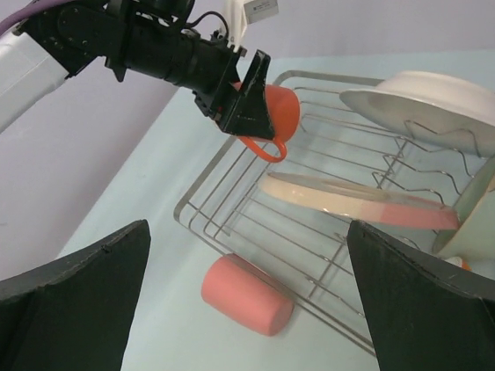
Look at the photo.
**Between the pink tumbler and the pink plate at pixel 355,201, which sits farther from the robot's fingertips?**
the pink tumbler

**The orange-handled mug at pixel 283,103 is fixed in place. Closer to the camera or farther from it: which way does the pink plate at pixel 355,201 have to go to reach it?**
farther

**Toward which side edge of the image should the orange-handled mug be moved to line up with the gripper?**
left

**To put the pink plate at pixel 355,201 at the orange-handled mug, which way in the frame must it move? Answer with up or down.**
up

